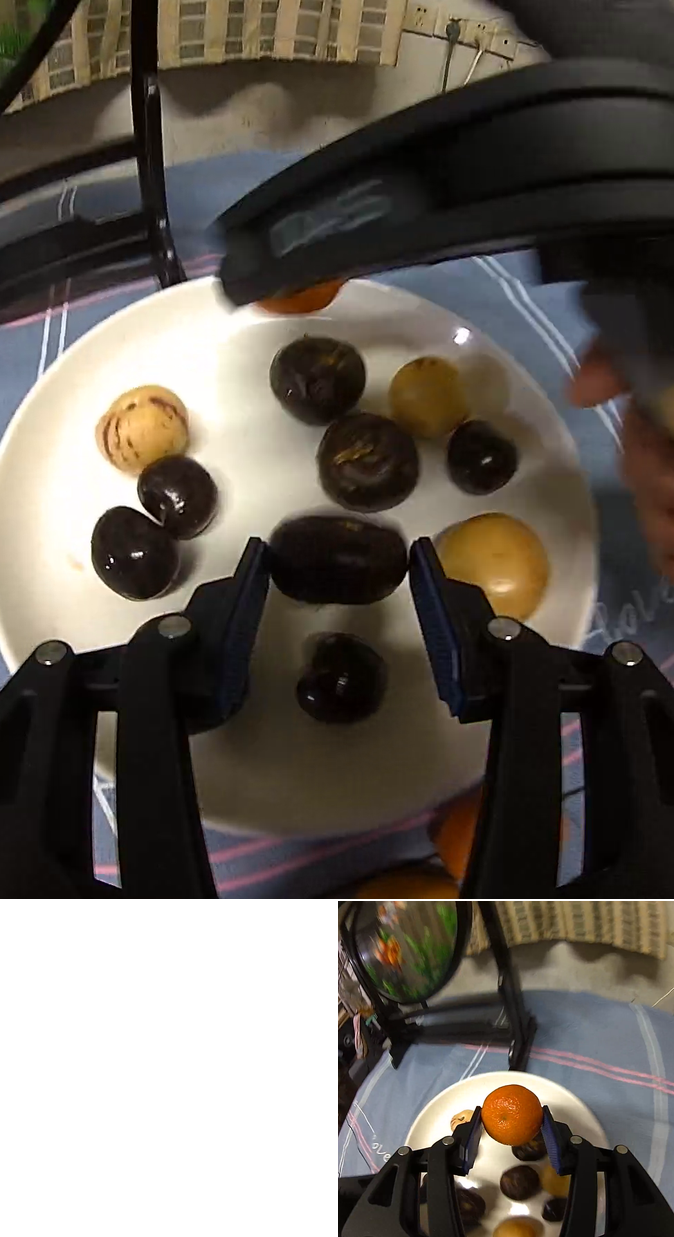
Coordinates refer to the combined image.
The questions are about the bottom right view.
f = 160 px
The point at (619,1161) closer than the orange at (511,1114)?
[A] Yes [B] No
[A] Yes
Which has the larger distance to the camera, the point at (443,1088) or the point at (488,1184)?
[A] the point at (488,1184) [B] the point at (443,1088)
[B] the point at (443,1088)
For the point at (588,1086) and the point at (578,986), which is farther from the camera?
[A] the point at (588,1086) [B] the point at (578,986)
[B] the point at (578,986)
Which is closer: the point at (433,1094), the point at (535,949)?
[A] the point at (433,1094) [B] the point at (535,949)
[A] the point at (433,1094)
Work out how far the orange at (511,1114) is from the point at (588,1086).
[A] 7.7in [B] 5.4in
[B] 5.4in
